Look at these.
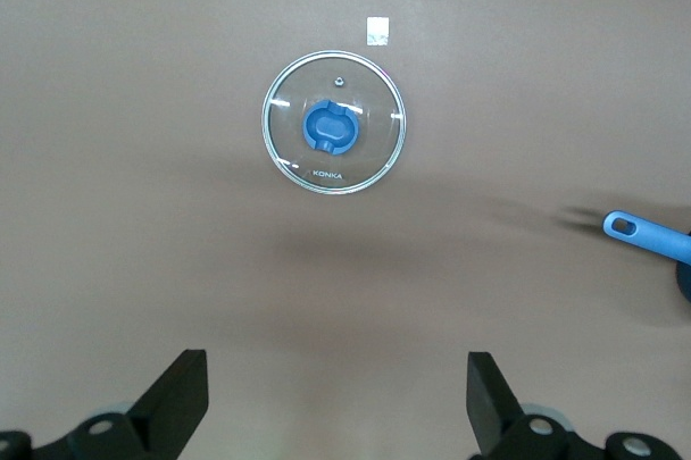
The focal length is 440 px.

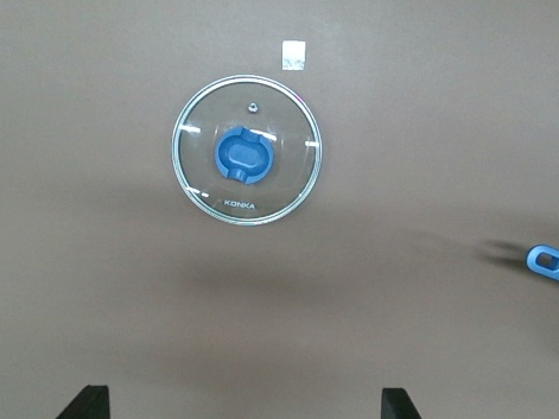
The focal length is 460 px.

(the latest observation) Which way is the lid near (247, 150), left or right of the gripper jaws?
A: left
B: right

A

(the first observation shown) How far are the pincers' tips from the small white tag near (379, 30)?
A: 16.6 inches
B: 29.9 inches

A

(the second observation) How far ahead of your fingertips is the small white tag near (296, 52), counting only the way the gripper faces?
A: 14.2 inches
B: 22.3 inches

A

